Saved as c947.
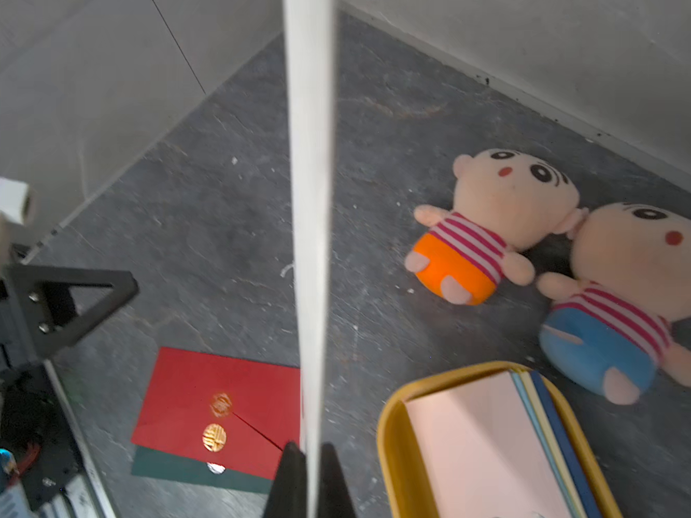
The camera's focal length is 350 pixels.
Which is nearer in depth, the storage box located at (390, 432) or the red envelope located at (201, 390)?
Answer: the storage box
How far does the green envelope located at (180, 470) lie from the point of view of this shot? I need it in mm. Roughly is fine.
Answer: about 381 millimetres
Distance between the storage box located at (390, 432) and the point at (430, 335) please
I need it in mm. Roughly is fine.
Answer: about 118 millimetres
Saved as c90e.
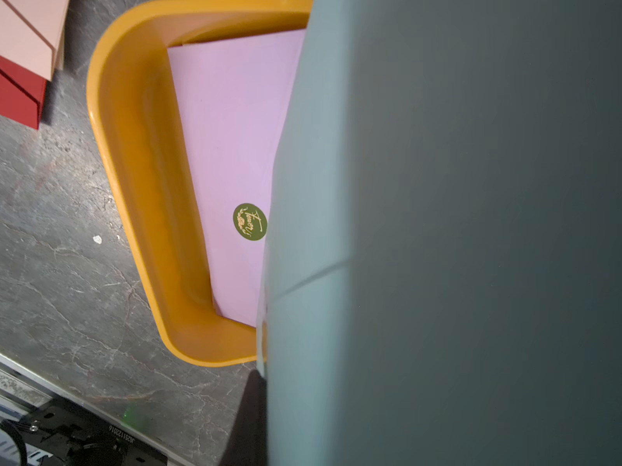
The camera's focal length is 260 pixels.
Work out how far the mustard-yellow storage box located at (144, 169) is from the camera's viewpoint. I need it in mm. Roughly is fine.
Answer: about 165 millimetres
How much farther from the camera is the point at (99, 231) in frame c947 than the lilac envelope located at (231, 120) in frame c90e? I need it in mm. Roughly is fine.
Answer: 355 millimetres
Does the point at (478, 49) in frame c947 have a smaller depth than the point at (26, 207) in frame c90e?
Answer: no
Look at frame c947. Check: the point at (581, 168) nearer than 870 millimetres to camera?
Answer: yes
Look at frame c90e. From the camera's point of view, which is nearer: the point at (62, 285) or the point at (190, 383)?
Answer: the point at (62, 285)
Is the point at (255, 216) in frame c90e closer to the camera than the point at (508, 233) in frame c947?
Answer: yes
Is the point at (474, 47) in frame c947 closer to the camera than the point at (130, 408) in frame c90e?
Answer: no
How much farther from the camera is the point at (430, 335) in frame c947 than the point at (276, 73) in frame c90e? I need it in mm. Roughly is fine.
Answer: 258 millimetres
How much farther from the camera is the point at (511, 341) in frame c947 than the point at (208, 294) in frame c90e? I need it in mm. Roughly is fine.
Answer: 145 millimetres
